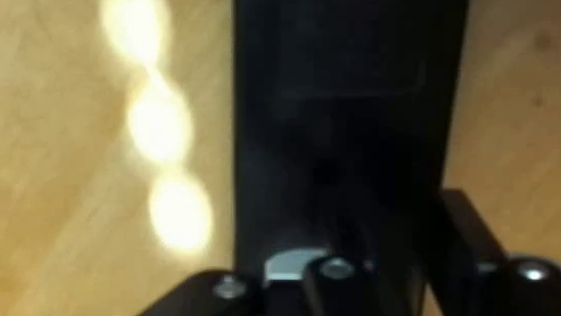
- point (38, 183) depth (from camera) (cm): 19.0
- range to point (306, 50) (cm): 15.5
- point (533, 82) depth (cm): 18.3
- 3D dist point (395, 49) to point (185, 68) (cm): 5.1
